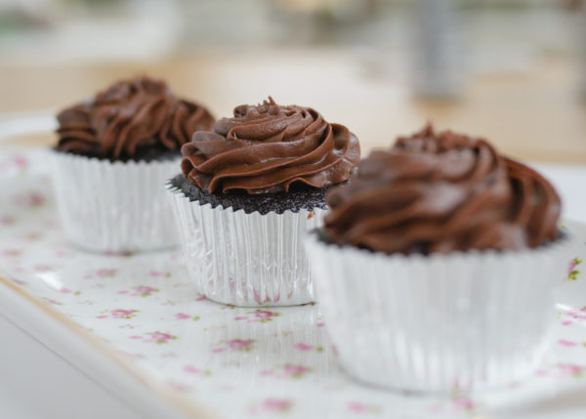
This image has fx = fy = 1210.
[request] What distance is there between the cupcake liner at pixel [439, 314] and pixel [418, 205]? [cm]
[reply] 3.0
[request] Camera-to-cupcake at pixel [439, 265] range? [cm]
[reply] 31.2
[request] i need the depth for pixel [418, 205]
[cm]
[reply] 31.5
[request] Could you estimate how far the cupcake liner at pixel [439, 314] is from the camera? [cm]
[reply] 32.0
